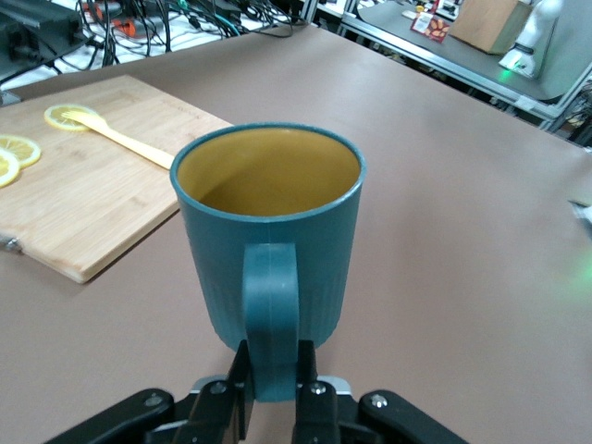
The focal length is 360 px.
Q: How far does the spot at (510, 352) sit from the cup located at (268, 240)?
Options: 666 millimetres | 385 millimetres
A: 385 millimetres
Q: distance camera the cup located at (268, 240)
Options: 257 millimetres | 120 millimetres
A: 120 millimetres
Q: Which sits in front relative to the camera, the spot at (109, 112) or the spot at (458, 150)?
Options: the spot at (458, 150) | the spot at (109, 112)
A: the spot at (109, 112)
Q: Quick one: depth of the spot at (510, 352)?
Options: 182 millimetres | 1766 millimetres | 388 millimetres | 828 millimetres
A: 388 millimetres
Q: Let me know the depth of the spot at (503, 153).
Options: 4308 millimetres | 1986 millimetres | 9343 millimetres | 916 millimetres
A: 916 millimetres
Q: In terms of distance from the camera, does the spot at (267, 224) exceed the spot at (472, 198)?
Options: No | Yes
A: No
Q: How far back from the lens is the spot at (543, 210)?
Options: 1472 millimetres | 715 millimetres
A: 715 millimetres
